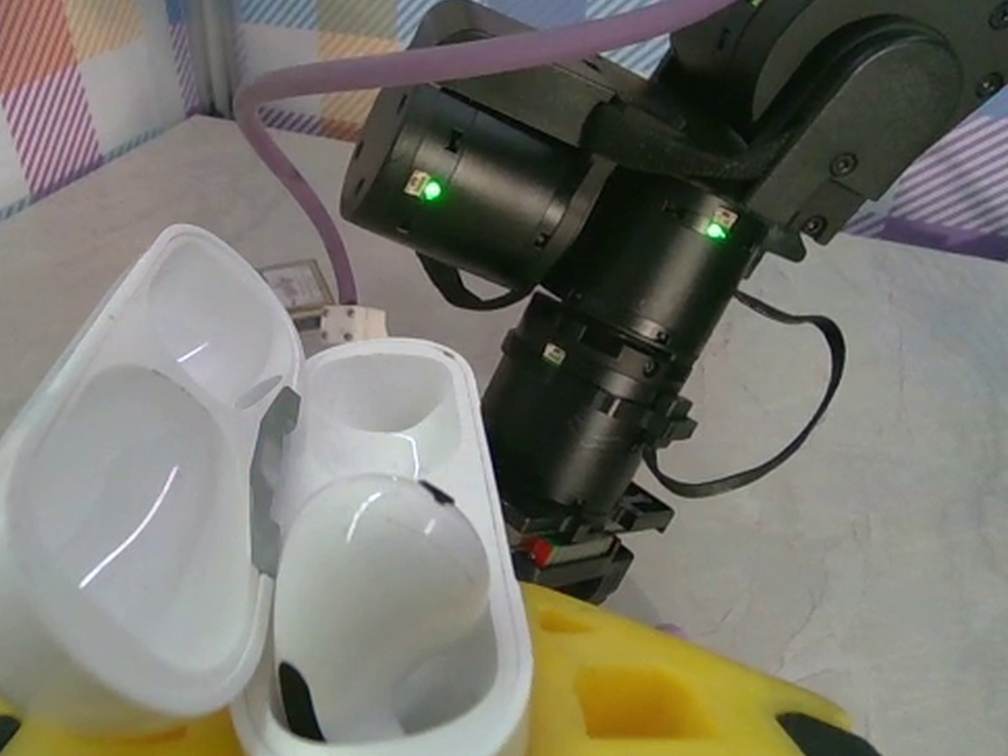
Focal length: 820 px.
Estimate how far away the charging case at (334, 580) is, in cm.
5.6
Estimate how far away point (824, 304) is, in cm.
52.3
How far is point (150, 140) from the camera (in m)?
0.767
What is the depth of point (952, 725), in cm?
29.4
